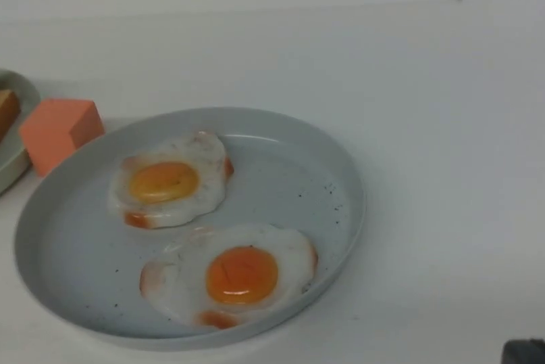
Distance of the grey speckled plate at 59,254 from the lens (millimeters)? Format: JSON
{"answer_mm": 333}
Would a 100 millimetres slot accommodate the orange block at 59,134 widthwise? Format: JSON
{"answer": true}
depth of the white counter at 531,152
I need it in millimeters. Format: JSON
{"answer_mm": 383}
